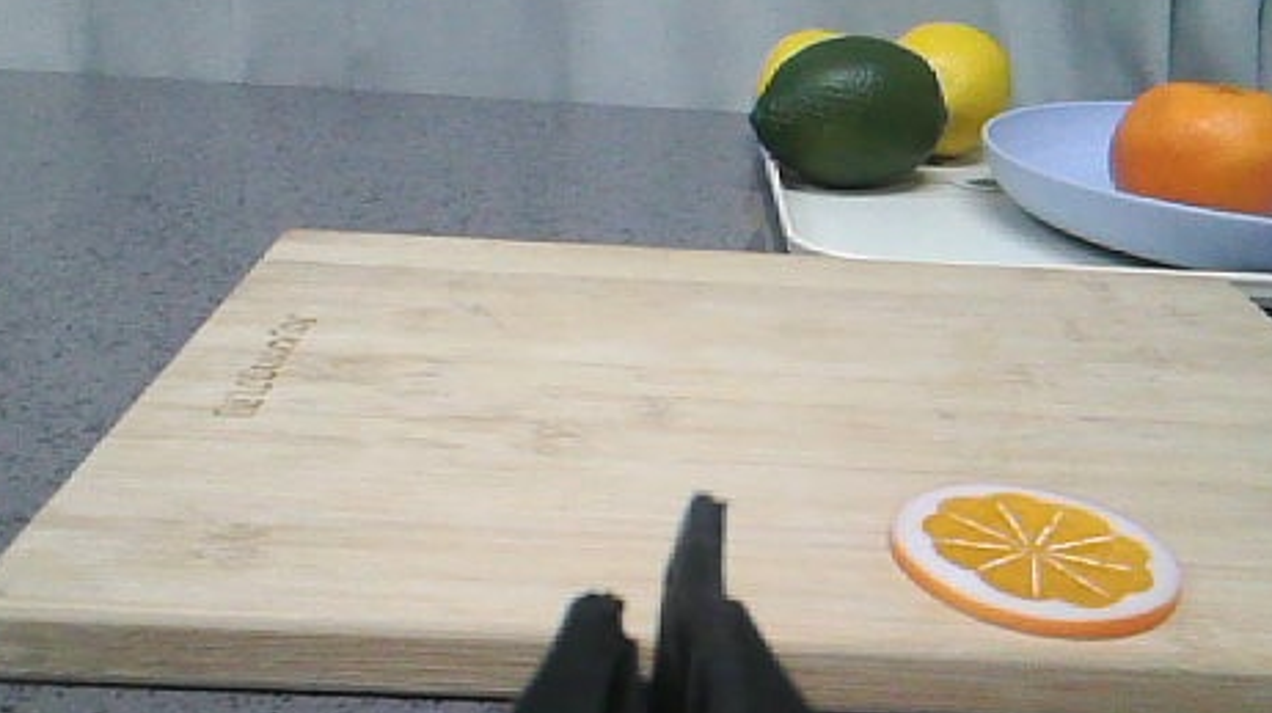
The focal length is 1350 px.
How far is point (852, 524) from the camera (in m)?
0.300
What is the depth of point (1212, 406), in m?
0.374
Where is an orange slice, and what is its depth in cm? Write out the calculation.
Position in the image: (1039, 560)
Edge pixels: (893, 525), (1178, 597)
Span in pixels = √((1178 − 893)² + (597 − 525)²) = 294 px
Actual span ≈ 5.8 cm
Depth = focal length × actual span / span in pixels = 1350 × 5.8 / 294 = 26.6 cm
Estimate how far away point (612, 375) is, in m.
0.369
